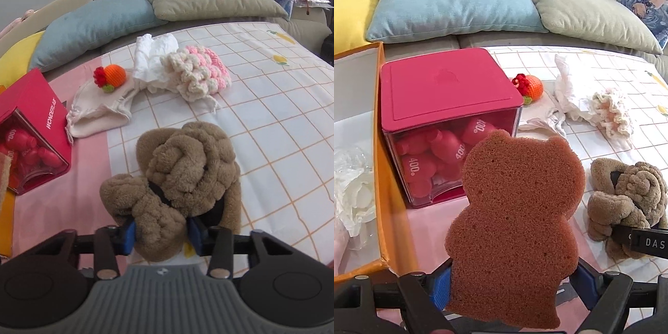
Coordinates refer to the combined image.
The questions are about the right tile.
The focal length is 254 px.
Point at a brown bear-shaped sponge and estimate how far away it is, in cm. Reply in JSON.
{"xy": [516, 220], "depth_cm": 13.1}
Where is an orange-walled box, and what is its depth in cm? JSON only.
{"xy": [380, 165], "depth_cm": 15.8}
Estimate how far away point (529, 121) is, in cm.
33.3
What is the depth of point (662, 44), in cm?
69.9
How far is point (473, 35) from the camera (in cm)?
52.4
